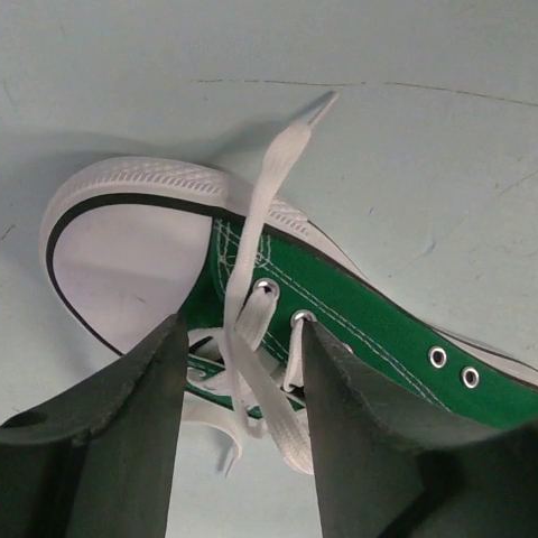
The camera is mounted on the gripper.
How far must you still advance to be level with the shoe?
Answer: Roughly 0.031 m.
The shoe — left of the gripper or not? Answer yes or no.
Answer: Yes
